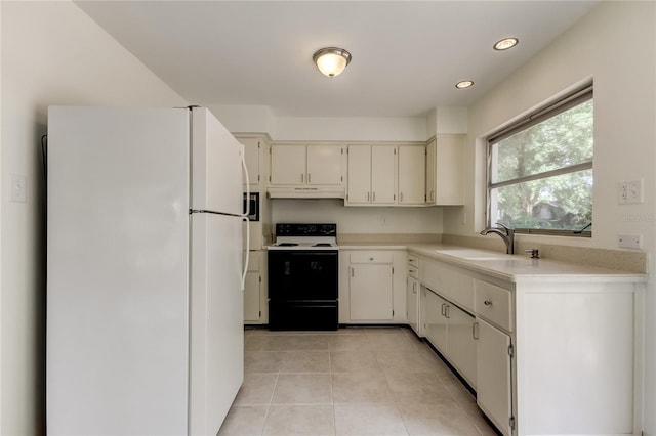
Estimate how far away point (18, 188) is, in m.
1.246
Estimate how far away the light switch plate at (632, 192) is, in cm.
138.2
